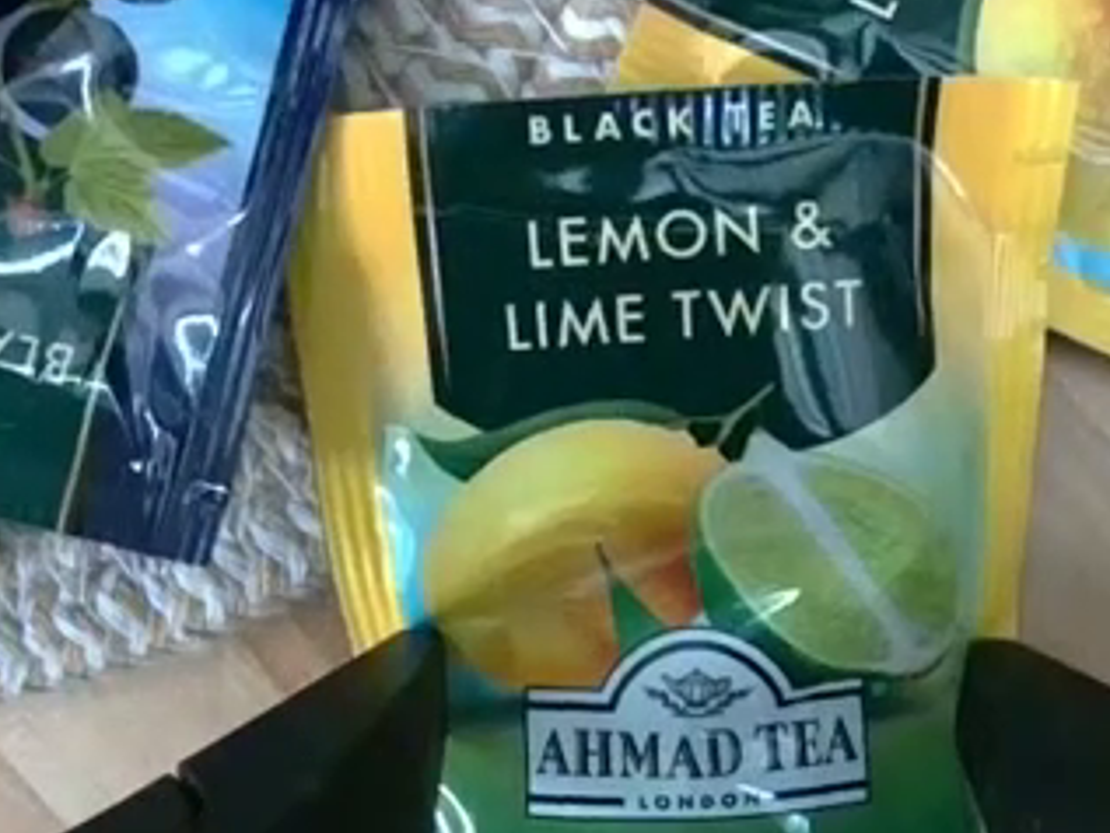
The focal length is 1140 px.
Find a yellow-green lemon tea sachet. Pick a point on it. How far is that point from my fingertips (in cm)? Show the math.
Where the fingertips would meet: pixel (733, 700), depth ≈ 11.0 cm
Yellow-green lemon tea sachet: pixel (670, 302), depth ≈ 9.4 cm
Forward = object depth - fingertip depth = 9.4 - 11.0 = -1.6 cm
Right of the fingertips ≈ -0.7 cm
Down from the fingertips ≈ -3.6 cm
Straight-line distance = √(forward² + right² + down²) = √((-1.6)² + (-0.7)² + (-3.6)²) = 4.0 cm
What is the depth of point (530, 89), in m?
0.10
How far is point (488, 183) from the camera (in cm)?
9.2
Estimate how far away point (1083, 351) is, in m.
0.10
